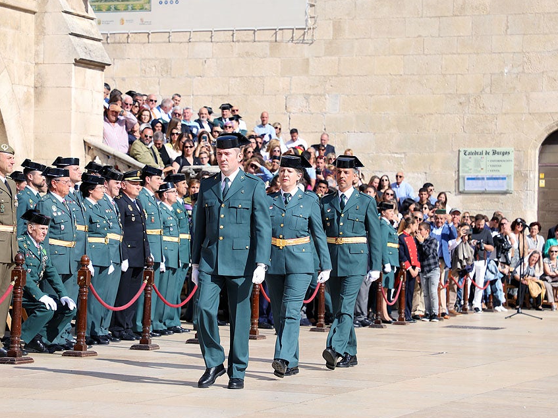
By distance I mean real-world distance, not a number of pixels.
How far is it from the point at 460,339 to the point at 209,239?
18.2 ft

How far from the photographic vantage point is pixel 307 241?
9.48m

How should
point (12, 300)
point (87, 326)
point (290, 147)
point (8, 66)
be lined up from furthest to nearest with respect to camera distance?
1. point (290, 147)
2. point (8, 66)
3. point (87, 326)
4. point (12, 300)

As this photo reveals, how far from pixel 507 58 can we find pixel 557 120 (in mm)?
1594

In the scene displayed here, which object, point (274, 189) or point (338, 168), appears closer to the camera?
point (338, 168)

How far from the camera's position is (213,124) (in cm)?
2060

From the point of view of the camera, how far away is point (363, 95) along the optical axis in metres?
23.2

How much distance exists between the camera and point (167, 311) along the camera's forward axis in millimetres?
13210

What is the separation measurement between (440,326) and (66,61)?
6.31 meters

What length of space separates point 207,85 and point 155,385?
16177 millimetres

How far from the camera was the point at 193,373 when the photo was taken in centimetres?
924

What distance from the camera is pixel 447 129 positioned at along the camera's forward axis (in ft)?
74.5

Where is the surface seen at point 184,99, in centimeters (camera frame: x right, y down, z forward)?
(-207, -240, 2410)

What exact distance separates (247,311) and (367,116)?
15059 mm

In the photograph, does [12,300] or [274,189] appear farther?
[274,189]

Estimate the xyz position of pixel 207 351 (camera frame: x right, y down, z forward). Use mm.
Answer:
(-543, 1086, 8408)

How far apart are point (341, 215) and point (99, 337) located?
307 centimetres

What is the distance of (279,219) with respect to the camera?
31.2ft

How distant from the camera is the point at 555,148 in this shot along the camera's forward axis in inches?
890

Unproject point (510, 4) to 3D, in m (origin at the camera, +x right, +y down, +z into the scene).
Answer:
(4.68, -4.14, 22.30)

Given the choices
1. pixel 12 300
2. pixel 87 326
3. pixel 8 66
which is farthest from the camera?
pixel 8 66

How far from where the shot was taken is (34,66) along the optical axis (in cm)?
1496

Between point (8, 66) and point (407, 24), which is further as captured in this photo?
point (407, 24)
